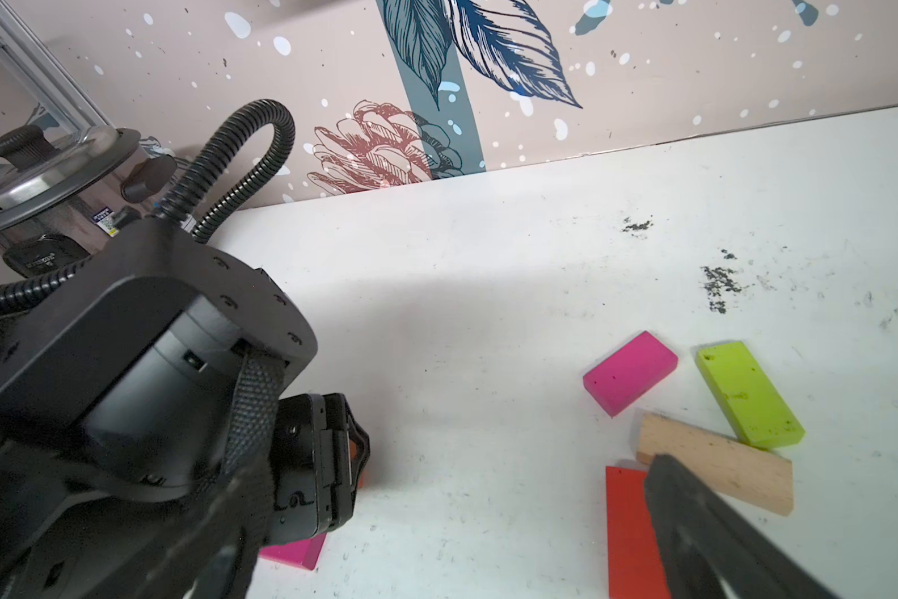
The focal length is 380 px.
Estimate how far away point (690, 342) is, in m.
0.287
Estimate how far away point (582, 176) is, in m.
0.466
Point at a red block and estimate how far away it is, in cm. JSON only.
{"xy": [635, 533], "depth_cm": 20.7}
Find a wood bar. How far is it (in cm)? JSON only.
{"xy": [725, 466], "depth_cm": 21.5}
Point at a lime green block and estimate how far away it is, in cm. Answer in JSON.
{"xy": [747, 393], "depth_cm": 23.7}
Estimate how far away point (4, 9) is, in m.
0.547
